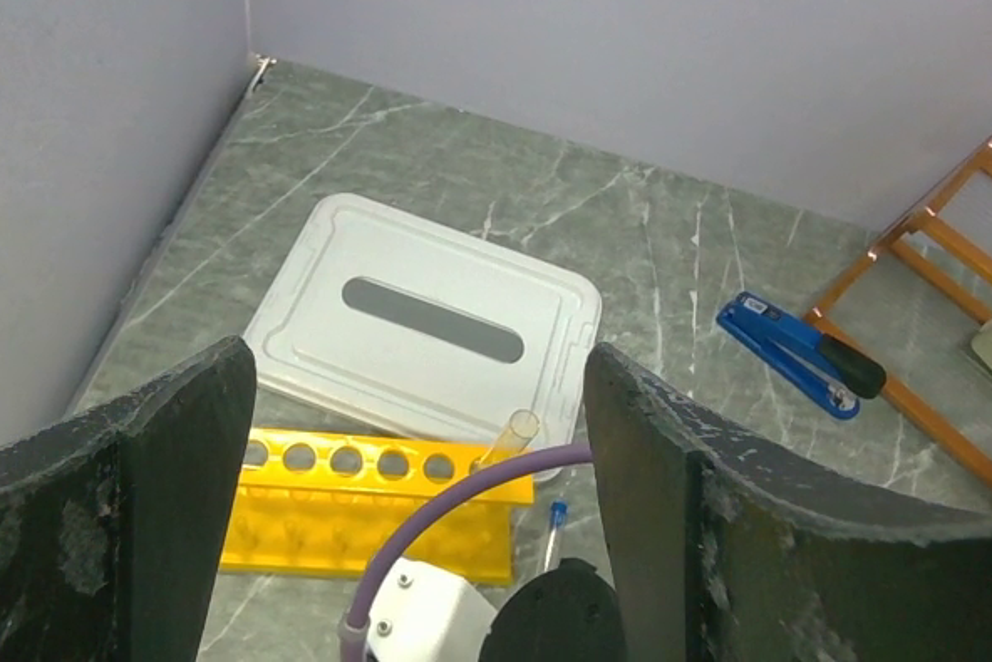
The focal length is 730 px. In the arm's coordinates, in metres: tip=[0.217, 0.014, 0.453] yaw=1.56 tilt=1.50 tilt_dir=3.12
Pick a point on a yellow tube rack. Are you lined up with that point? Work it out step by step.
Yellow tube rack: pixel (315, 518)
Going straight down, the gripper lands at: (334, 638)
Offset right in the image ≈ -0.022 m
Offset up in the image ≈ 0.081 m
Image right, in the arm's axes = (cos(yaw), sin(yaw)) = (cos(1.56), sin(1.56)) = (0.011, 1.000)
Image up, in the arm's axes = (-sin(yaw), cos(yaw)) = (-1.000, 0.011)
Move = offset right * image right + offset up * image up = -0.022 * (0.011, 1.000) + 0.081 * (-1.000, 0.011) = (-0.081, -0.021) m
New position = tip + move = (0.217, 0.014) + (-0.081, -0.021) = (0.136, -0.007) m
Distance to move = sqrt((-0.081)^2 + (-0.021)^2) = 0.084 m
Lined up (within 0.02 m)? 0.084 >= 0.02, so no
